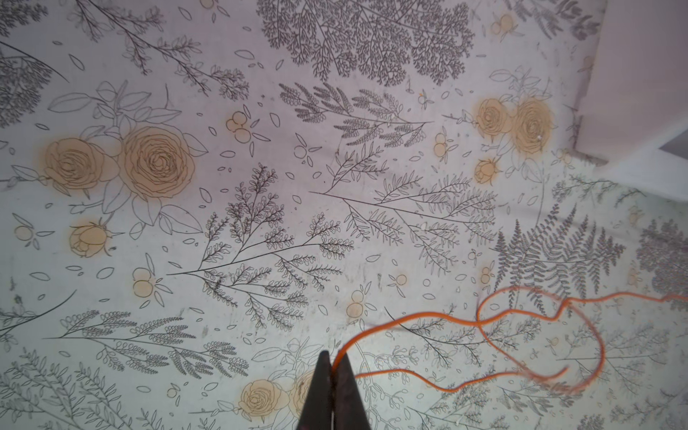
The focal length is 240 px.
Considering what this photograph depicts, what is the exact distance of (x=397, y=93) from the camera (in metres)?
0.172

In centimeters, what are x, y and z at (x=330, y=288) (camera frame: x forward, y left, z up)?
(17.5, 0.2, -4.3)

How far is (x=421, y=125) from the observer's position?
0.179 m

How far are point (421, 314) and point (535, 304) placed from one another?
11.8cm

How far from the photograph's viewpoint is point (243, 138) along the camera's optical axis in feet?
0.500

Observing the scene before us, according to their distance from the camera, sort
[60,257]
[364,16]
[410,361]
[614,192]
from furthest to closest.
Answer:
[614,192] → [410,361] → [364,16] → [60,257]

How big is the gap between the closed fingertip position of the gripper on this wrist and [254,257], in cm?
9.1

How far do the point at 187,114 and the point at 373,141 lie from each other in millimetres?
120

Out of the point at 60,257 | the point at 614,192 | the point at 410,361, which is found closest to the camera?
the point at 60,257

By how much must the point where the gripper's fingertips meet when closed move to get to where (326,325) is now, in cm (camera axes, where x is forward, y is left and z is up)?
(8.3, 0.5, -1.8)

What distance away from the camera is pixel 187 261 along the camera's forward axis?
0.152m

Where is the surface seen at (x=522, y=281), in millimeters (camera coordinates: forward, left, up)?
(215, -170, -46)

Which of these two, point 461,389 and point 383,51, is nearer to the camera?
point 383,51

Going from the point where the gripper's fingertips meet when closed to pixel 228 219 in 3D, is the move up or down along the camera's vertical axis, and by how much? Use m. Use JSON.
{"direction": "up", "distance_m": 0.054}

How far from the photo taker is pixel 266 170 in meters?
0.157

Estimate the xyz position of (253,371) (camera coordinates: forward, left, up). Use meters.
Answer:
(0.169, 0.056, -0.095)

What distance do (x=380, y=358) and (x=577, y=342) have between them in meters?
0.211

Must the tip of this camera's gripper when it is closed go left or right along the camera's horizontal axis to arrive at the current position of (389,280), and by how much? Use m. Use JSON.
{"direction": "right", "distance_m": 0.044}

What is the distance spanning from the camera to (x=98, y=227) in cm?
14.0

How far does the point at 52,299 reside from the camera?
13.8cm

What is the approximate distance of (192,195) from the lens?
14.9 centimetres

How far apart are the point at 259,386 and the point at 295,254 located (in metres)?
0.092

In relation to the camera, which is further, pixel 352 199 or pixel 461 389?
pixel 461 389

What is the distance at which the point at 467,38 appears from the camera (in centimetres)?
18.0

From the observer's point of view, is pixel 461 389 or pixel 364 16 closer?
pixel 364 16

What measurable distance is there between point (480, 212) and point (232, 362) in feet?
0.709

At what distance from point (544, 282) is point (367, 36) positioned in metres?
0.247
